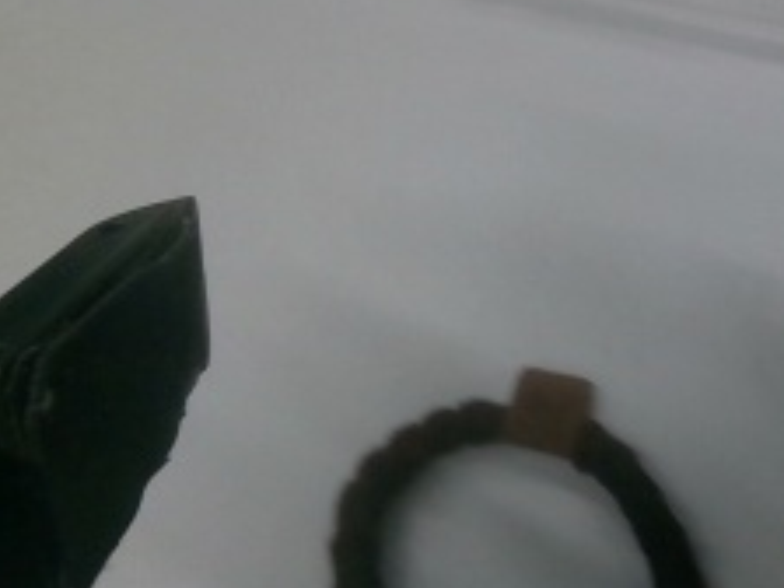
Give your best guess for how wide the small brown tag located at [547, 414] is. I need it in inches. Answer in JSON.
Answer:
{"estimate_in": 0.6}
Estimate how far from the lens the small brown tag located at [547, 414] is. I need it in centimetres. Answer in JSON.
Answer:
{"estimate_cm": 14.7}
